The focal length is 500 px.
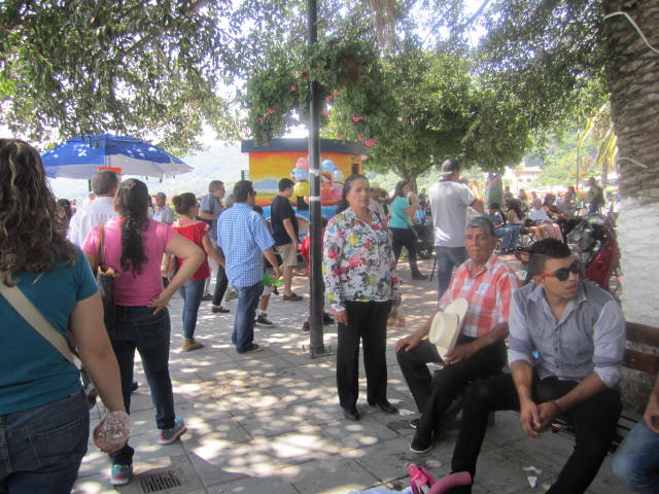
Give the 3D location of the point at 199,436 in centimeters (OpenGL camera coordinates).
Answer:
(-96, -140, -371)

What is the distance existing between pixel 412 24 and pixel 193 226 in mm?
4083

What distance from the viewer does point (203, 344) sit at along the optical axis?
19.5 feet

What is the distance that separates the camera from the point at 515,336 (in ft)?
9.88

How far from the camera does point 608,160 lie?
1008 inches

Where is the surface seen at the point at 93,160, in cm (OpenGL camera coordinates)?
(-367, 135, -782)

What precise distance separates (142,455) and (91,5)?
458 cm

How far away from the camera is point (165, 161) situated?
28.0 feet

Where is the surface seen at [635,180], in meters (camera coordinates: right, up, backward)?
(2.27, 0.49, -3.73)

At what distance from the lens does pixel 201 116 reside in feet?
52.7

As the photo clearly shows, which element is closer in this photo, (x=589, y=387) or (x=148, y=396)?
(x=589, y=387)

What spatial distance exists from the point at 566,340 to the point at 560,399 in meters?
0.38

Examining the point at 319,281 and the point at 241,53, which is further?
the point at 241,53

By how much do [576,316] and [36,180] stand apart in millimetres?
2717

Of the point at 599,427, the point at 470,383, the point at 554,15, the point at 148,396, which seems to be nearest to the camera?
the point at 599,427

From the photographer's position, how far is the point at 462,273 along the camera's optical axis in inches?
146

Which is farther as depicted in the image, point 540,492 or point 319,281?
point 319,281

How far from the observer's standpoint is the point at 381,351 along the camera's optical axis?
13.4 ft

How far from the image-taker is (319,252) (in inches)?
203

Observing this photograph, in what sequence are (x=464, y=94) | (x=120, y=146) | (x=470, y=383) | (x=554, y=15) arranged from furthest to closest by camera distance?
(x=464, y=94) → (x=120, y=146) → (x=554, y=15) → (x=470, y=383)

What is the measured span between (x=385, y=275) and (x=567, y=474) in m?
1.83

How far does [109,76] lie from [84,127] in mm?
732

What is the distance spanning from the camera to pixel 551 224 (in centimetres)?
1084
